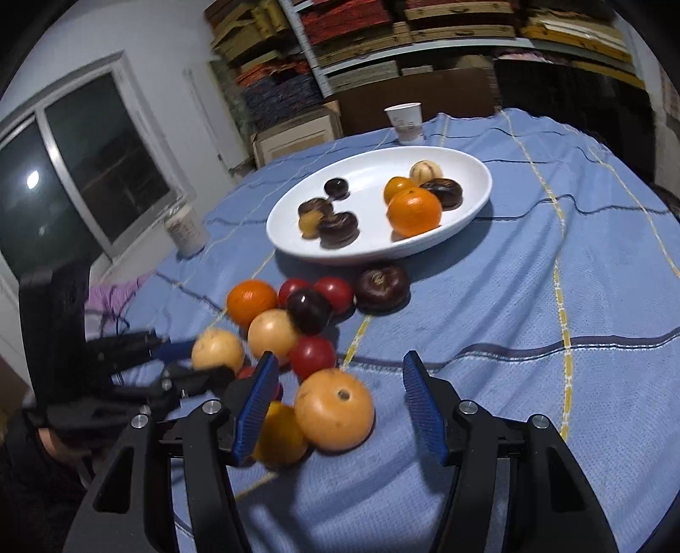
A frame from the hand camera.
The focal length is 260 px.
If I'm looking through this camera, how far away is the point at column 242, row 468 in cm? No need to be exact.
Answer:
13 centimeters
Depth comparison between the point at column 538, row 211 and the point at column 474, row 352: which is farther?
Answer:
The point at column 538, row 211
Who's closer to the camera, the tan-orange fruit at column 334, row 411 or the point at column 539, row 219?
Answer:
The tan-orange fruit at column 334, row 411
